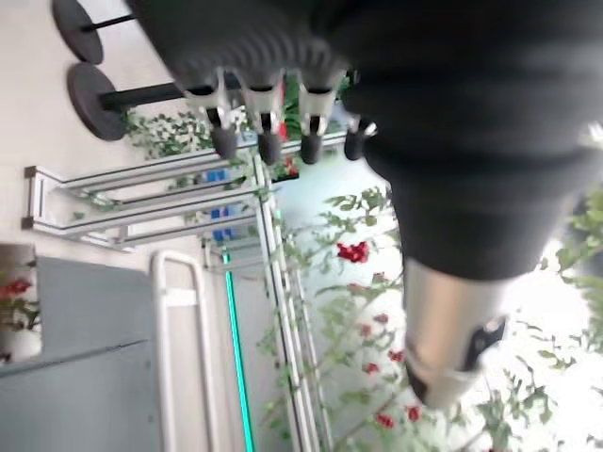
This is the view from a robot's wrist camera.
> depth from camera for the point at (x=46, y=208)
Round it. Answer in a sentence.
The camera is 81 cm from the point at (x=46, y=208).
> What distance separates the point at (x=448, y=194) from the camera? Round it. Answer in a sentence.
That's 6 cm.
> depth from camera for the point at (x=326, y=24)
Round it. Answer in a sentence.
That's 6 cm.
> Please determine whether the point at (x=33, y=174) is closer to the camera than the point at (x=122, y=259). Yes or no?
Yes.
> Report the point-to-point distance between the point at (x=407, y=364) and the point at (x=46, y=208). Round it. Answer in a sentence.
My estimate is 104 cm.
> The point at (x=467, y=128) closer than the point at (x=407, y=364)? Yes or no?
Yes.
